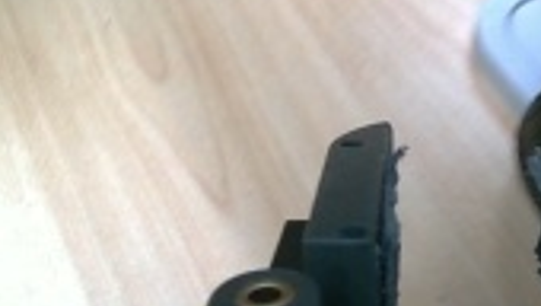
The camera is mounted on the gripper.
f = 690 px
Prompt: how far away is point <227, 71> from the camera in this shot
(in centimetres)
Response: Maybe 22.2 centimetres.

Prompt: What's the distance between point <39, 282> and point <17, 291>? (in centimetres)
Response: Around 0.6 centimetres.

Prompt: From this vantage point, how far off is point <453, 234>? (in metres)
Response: Roughly 0.187 metres from the viewpoint.

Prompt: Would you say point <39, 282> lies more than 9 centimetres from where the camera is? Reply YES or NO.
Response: YES

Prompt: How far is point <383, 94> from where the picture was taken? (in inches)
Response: The camera is 8.3 inches from point <383, 94>.

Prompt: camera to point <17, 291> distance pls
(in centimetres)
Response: It's roughly 20.0 centimetres from the lens.

